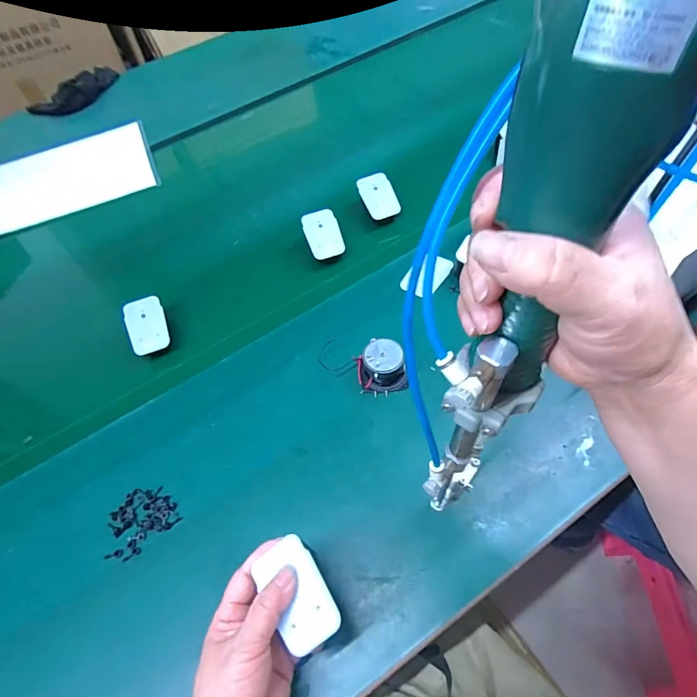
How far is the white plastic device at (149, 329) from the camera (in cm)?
53.7
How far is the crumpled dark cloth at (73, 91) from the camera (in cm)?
91.4
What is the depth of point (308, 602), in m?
0.302
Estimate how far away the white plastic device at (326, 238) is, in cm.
59.5
